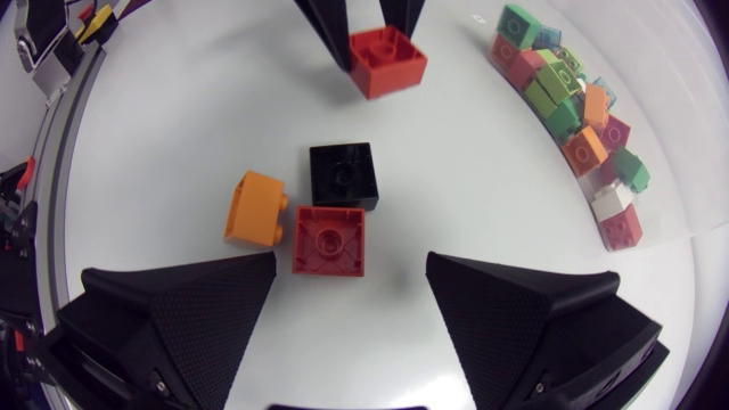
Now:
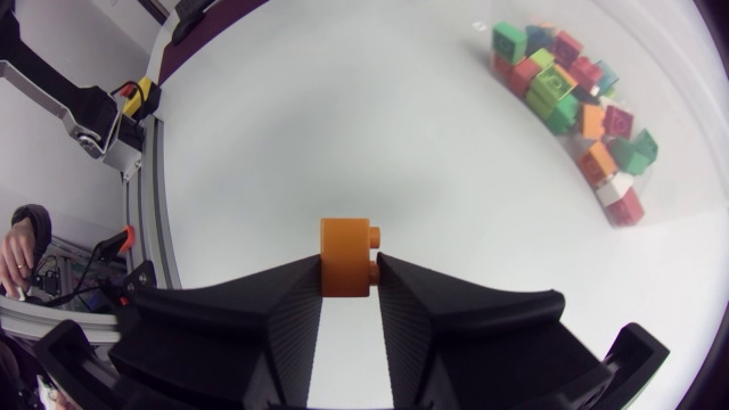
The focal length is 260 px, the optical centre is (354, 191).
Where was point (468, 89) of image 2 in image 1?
[461, 68]
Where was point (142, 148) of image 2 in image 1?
[74, 73]
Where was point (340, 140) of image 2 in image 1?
[291, 86]
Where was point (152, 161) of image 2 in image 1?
[77, 90]
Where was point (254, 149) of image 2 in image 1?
[183, 85]
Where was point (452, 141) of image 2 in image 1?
[439, 114]
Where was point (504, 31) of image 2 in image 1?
[516, 10]
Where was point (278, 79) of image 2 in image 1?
[238, 19]
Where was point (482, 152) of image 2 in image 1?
[474, 134]
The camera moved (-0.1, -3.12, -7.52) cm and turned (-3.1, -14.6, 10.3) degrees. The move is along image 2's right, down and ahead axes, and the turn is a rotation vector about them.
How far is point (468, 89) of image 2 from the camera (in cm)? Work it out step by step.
In image 1: (461, 68)
Lens distortion: too large to triangulate
Estimated depth ≈ 23.9 cm
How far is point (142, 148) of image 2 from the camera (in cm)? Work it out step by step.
In image 1: (74, 73)
Lens distortion: too large to triangulate
Estimated depth ≈ 30.7 cm
